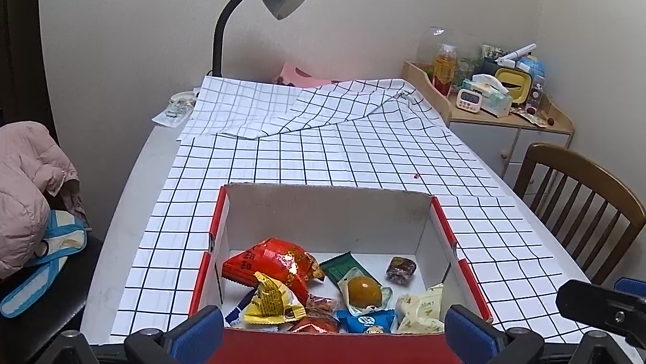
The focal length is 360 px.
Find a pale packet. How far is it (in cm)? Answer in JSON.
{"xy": [420, 312], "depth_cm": 39.7}
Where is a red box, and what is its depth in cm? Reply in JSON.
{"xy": [333, 352], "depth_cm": 31.1}
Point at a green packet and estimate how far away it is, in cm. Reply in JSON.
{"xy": [343, 270], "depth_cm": 48.1}
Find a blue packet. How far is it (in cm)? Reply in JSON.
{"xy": [367, 320], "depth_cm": 39.5}
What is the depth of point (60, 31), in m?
0.791
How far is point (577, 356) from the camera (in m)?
0.072
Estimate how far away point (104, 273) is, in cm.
43.2
